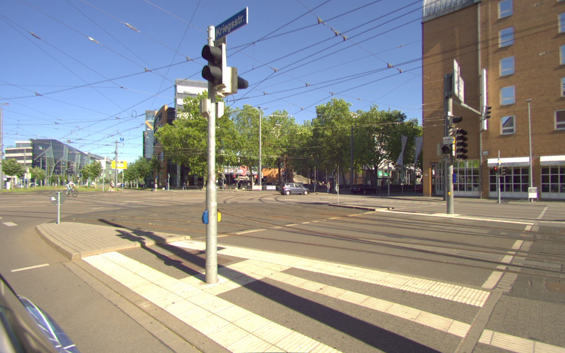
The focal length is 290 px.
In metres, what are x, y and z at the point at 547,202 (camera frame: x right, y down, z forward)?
(22.76, 2.25, 24.81)

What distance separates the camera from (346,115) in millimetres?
60314

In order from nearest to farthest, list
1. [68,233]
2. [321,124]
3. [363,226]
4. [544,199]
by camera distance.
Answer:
[68,233], [363,226], [544,199], [321,124]

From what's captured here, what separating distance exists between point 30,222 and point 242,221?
7744mm

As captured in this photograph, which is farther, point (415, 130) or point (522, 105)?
point (415, 130)

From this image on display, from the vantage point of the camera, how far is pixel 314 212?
47.6 ft

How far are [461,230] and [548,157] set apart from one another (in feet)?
81.3

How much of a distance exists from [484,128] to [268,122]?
5516cm

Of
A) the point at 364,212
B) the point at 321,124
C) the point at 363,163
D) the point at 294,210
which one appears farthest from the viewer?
the point at 321,124

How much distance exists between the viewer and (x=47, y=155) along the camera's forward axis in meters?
42.2

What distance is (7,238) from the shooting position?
7.62m

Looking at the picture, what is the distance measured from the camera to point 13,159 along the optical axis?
56666 millimetres

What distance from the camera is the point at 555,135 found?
25.5 m

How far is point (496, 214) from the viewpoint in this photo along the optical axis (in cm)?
1436

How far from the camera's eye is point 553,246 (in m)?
6.30

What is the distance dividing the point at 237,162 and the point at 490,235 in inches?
2291

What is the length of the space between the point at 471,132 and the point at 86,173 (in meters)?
79.2

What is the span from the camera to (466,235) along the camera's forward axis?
25.9 ft

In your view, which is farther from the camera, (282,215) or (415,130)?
(415,130)

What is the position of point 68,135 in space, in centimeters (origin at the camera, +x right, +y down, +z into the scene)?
(-2124, -394, 2972)

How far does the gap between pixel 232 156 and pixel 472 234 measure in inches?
2280

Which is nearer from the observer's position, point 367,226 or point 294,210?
point 367,226

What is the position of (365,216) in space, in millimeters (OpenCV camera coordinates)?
(3714, 1725, 12552)
